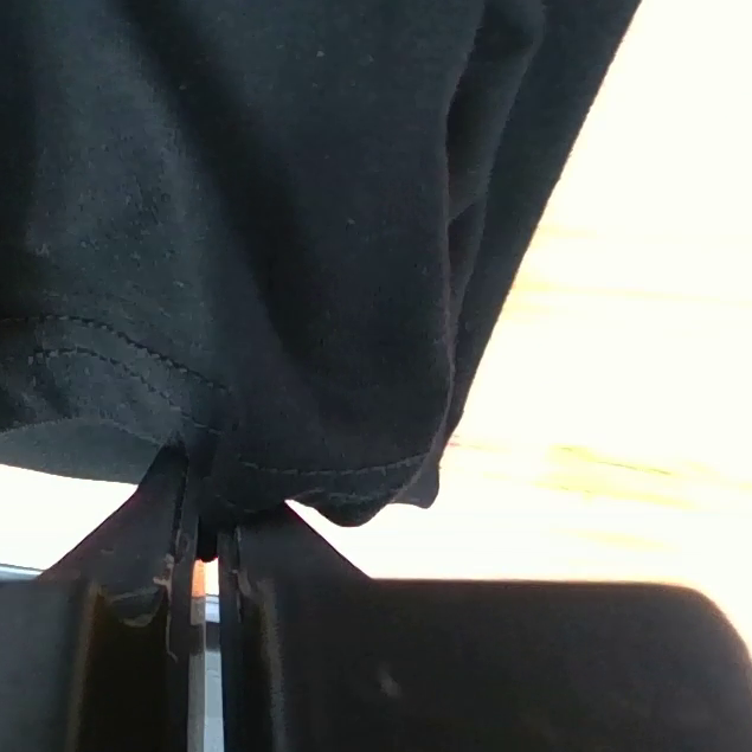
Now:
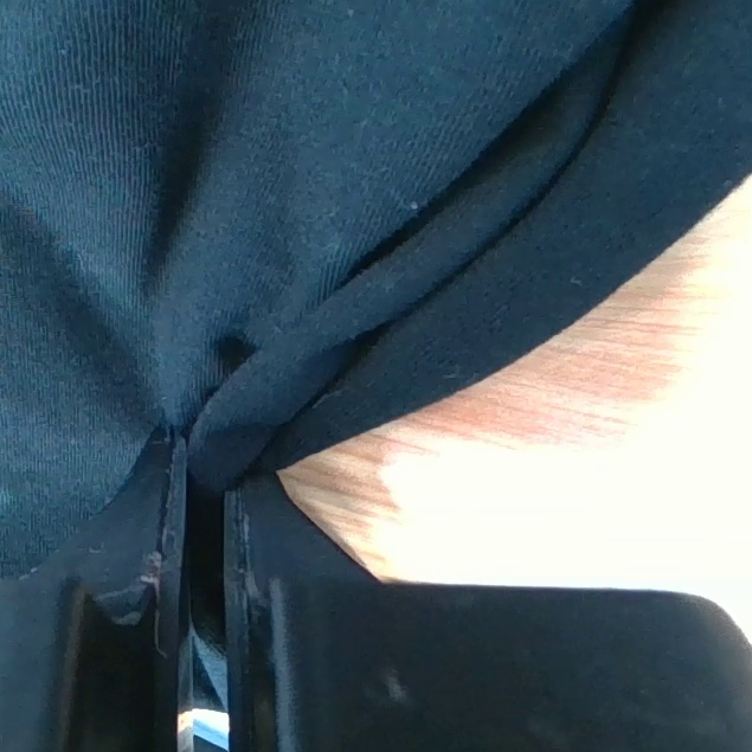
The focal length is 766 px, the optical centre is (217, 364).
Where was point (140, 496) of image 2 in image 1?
on the gripper
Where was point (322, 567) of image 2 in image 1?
on the gripper
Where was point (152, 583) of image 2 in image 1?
on the gripper
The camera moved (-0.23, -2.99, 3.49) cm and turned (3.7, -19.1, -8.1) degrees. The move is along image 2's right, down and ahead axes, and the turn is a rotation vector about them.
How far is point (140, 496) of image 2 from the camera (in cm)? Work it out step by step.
Match in image 1: it moves with the camera, so can't triangulate
Depth ~ 11.0 cm
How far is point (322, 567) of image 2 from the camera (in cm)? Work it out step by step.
Match in image 1: it moves with the camera, so can't triangulate
Depth ~ 8.3 cm
